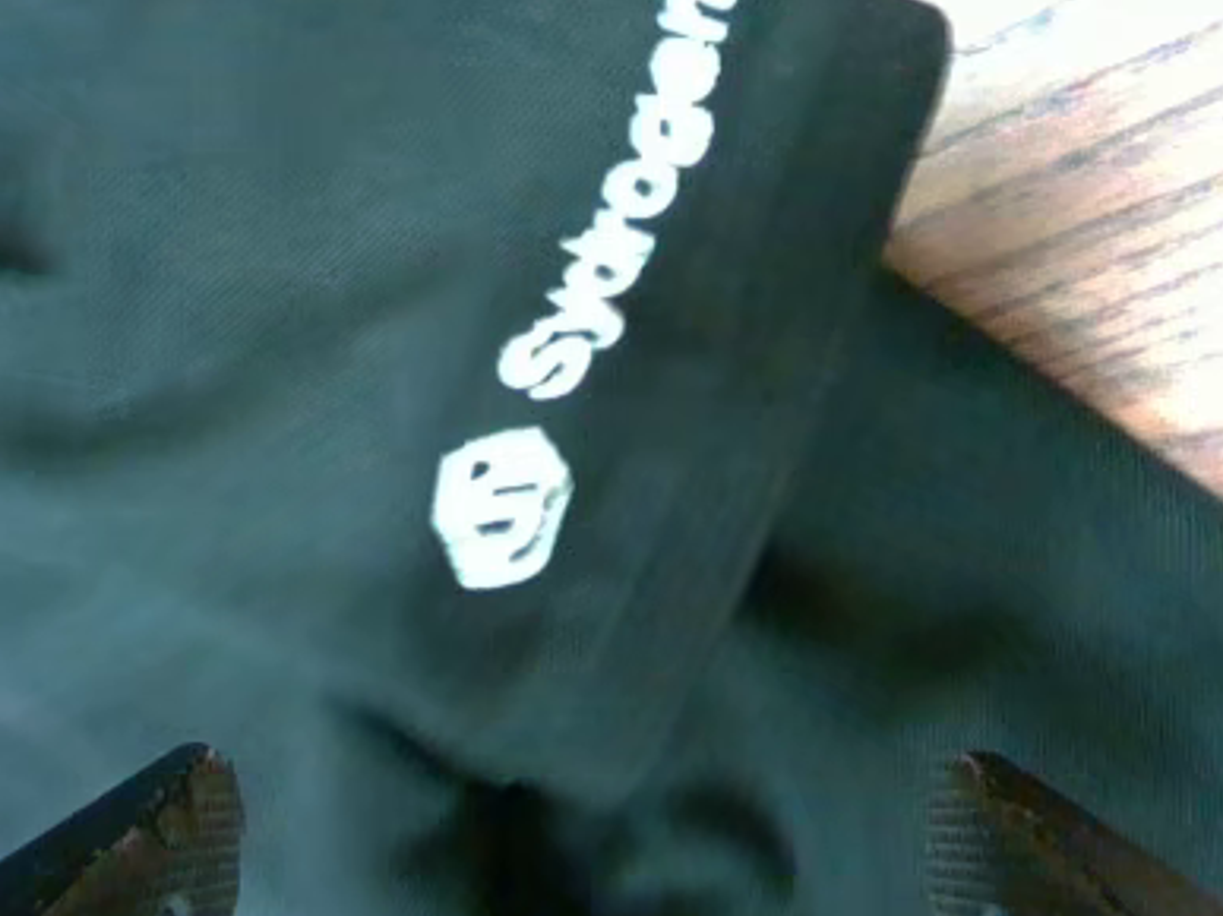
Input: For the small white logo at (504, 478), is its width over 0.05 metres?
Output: nope
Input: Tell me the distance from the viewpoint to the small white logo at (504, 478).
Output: 0.145 metres
